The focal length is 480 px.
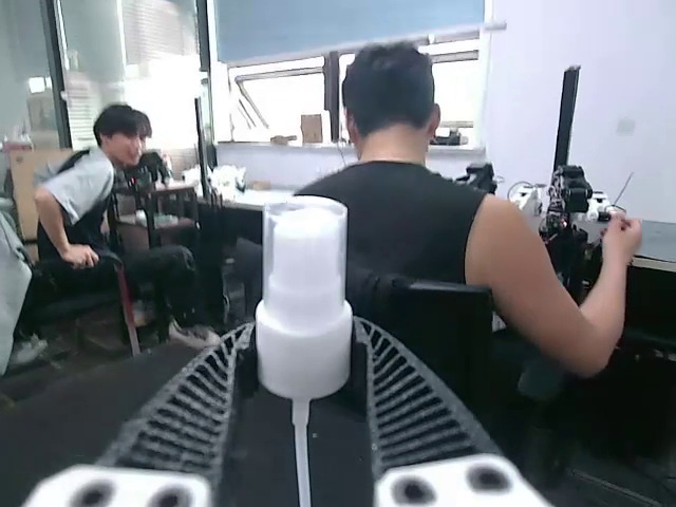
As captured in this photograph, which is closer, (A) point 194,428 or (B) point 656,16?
(A) point 194,428

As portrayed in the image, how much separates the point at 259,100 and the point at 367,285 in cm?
261.6

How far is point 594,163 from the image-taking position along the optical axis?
6.036ft

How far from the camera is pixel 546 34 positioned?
186.0cm

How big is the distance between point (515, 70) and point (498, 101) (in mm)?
139

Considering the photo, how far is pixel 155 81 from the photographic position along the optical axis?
2992mm

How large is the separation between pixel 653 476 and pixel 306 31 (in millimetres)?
2463

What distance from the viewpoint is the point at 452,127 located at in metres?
2.22

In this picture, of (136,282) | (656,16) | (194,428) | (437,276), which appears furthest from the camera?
(136,282)

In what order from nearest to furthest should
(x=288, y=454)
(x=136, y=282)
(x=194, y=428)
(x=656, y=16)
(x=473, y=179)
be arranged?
(x=194, y=428)
(x=288, y=454)
(x=473, y=179)
(x=656, y=16)
(x=136, y=282)

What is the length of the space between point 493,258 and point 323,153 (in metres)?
2.11

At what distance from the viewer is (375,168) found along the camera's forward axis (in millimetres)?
778

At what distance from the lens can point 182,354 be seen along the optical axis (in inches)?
28.35

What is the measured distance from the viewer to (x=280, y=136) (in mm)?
2881

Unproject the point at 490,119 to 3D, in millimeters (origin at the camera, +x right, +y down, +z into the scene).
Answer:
(693, -555, 2083)

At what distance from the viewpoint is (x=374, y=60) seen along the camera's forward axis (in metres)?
0.78

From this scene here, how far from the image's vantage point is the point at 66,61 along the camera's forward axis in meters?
2.67

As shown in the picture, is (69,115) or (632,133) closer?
(632,133)

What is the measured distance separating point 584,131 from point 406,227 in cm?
147.7

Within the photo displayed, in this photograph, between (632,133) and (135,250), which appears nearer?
(632,133)

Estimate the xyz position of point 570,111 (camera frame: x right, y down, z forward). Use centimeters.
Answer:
(71.6, -40.7, 143.6)

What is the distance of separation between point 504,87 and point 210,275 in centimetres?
160.9

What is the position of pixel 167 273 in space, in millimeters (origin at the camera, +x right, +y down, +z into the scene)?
(-736, 115, 2153)
